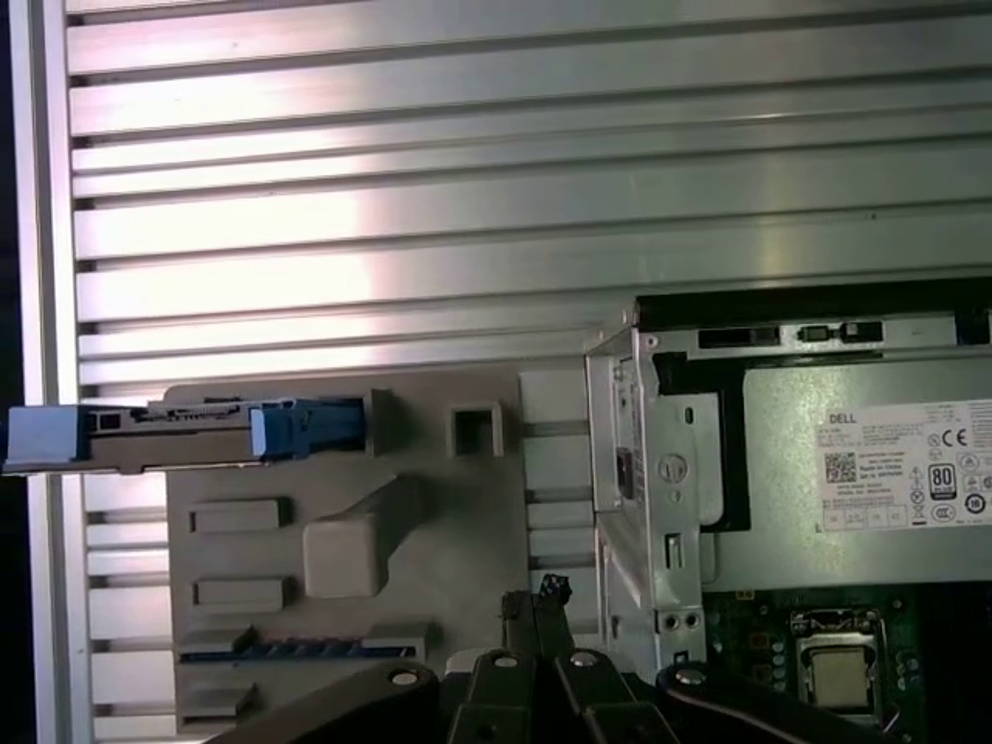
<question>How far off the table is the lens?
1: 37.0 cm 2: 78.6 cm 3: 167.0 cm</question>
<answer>1</answer>
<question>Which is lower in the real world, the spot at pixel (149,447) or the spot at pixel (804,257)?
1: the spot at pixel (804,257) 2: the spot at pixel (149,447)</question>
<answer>1</answer>
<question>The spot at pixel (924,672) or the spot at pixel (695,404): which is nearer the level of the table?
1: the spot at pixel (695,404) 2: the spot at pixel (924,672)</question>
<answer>2</answer>
